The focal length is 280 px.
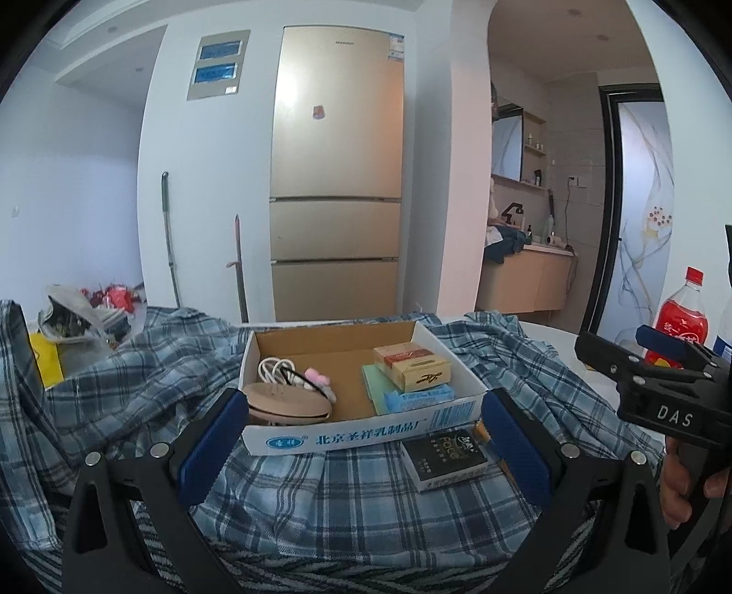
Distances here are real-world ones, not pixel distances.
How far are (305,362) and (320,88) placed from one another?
1.043 m

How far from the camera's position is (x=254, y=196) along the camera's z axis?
1.386m

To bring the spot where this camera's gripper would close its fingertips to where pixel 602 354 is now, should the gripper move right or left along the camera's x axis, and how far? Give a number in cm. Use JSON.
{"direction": "right", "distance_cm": 13.7}

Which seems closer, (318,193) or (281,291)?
(318,193)

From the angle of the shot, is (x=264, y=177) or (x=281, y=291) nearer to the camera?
(x=281, y=291)

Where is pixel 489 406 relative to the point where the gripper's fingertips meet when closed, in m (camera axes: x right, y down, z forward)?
(0.050, 0.005, -0.030)

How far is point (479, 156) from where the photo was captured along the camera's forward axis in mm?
1142

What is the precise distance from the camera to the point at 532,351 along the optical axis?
333mm

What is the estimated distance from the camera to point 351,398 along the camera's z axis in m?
0.304

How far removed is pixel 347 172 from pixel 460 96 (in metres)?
0.719

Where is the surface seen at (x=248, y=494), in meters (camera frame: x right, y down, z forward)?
(-0.092, 0.145, 0.170)

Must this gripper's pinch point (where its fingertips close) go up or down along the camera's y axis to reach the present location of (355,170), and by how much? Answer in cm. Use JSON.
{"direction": "up", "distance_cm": 56.8}

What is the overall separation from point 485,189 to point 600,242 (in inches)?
40.75

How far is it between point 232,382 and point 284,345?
91 millimetres

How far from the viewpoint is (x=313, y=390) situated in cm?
25.8

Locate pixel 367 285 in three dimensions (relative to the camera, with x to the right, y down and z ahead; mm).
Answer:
(7, -96, 1170)

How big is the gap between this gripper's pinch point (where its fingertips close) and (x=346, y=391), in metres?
0.196

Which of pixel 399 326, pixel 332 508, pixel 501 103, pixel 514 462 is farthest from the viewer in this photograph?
pixel 501 103

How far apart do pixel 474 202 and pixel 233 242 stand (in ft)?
4.277

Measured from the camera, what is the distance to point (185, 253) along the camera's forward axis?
1392 millimetres

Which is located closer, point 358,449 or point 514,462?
point 514,462

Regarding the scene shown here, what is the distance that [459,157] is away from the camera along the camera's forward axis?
1.127 m

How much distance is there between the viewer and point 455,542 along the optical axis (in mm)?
142

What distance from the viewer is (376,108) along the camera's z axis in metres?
0.916

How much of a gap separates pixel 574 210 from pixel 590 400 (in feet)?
6.558

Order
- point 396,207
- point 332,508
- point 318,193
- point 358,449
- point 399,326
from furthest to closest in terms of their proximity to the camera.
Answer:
point 396,207 > point 318,193 > point 399,326 > point 358,449 > point 332,508

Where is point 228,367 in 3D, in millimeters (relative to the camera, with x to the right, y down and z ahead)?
(-178, 76, 328)
